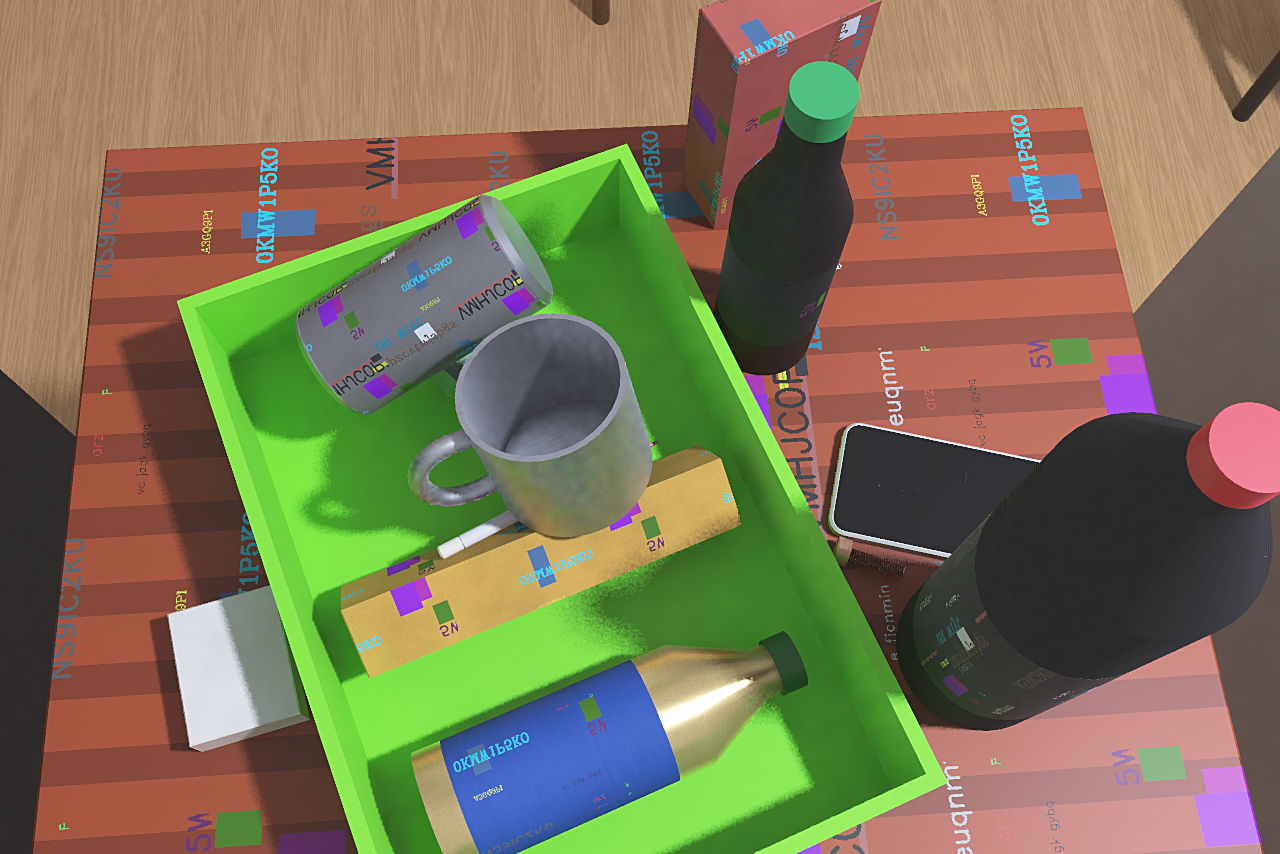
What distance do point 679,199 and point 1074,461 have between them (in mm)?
383

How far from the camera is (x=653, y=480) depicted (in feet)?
2.110

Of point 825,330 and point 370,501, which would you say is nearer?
point 370,501

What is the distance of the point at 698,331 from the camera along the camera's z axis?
66.6 cm

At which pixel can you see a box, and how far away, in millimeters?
(235, 669), 631 millimeters

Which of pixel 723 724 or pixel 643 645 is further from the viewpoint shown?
pixel 643 645

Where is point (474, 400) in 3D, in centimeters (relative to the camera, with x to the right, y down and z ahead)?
(-8.1, -1.3, 60.0)

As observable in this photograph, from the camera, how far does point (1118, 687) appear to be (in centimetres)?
66.1

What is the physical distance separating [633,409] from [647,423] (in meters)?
0.124

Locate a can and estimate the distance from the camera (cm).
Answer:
[422, 306], 60.8 cm

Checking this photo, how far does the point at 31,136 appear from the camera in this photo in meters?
1.835

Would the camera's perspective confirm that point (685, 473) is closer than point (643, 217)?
Yes

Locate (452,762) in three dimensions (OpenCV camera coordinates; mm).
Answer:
(-89, 158, 577)

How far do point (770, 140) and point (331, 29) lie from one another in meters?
1.421

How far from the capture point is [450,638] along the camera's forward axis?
2.046 ft

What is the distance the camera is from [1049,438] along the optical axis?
2.342 ft

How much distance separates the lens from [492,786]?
57.0cm

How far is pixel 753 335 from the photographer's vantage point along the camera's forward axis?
0.679 meters

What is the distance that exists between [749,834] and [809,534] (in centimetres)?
15.8
